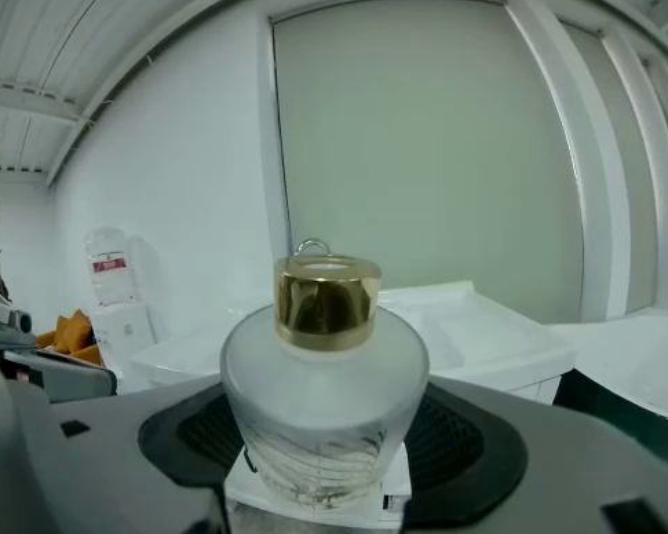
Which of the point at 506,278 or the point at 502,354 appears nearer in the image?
the point at 502,354

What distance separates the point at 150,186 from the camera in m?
0.91

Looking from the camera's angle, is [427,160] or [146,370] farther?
[427,160]

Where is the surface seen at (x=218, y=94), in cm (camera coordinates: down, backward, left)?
(-87.4, -78.2, 56.7)

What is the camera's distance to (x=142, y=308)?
1.01m

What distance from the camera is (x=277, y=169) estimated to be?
0.91 meters

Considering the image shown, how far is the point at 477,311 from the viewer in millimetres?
533

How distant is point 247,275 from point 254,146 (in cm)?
56.2

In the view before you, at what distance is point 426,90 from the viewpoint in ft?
2.57

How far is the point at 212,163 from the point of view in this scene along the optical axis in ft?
2.70

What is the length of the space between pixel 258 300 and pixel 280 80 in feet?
3.84

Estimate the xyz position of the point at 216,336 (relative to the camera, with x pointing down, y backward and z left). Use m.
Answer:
(0.222, -0.587, 0.372)

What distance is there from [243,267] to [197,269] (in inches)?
10.98

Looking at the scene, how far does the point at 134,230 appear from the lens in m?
0.98

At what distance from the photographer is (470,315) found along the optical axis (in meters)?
0.52

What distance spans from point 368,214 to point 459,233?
0.41m

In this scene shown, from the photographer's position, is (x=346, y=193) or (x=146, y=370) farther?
(x=346, y=193)

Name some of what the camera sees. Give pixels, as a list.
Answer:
- frosted glass bottle (322,397)
